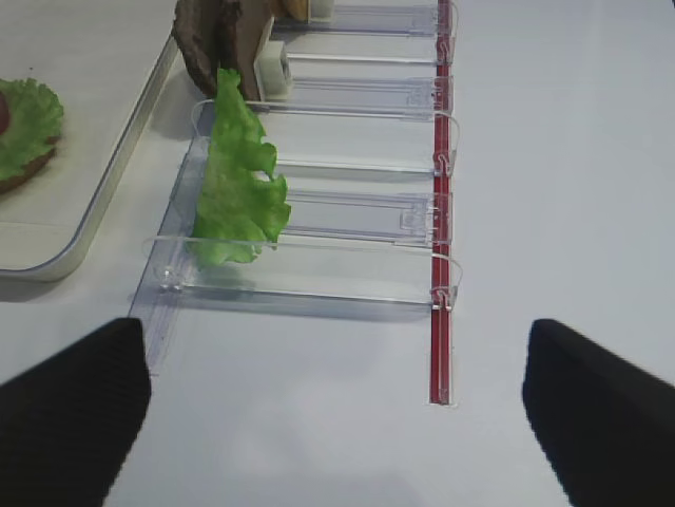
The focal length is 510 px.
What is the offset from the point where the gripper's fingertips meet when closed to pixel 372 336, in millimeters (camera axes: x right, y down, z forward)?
(19, 32, 176)

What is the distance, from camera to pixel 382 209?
349 mm

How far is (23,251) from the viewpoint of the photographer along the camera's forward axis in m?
0.339

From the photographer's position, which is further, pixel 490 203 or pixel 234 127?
pixel 490 203

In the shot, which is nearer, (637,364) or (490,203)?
(637,364)

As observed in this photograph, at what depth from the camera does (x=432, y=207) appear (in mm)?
347

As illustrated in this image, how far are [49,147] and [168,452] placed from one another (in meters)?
0.229

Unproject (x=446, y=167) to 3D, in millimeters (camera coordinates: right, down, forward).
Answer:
(76, -50, 366)

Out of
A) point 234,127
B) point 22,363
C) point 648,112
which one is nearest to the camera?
point 234,127

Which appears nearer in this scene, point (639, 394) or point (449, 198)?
point (639, 394)

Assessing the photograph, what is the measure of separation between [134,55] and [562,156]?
357mm

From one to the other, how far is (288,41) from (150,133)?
0.146 meters

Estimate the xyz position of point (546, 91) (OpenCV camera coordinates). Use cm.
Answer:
(16.1, -11.4, 40.4)

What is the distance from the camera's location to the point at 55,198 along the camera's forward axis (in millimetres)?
362

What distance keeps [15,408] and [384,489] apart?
0.215 m

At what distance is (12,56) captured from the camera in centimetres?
45.2

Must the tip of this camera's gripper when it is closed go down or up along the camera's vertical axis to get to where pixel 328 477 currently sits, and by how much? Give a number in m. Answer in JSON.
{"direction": "down", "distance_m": 0.095}

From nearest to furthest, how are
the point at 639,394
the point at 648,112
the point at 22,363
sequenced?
the point at 639,394 < the point at 22,363 < the point at 648,112

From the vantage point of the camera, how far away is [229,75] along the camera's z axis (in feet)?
0.892

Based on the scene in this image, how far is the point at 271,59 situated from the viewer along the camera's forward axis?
371 mm

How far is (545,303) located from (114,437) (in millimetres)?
261

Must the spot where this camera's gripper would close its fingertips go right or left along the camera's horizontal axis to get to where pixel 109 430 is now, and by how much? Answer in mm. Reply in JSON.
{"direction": "left", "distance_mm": 45}

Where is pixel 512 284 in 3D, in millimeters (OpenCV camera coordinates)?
(104, 29, 313)

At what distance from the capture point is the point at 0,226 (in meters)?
0.350

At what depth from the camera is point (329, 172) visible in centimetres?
36.8

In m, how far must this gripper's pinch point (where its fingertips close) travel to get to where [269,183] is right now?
0.158

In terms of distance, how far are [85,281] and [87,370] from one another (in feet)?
0.850
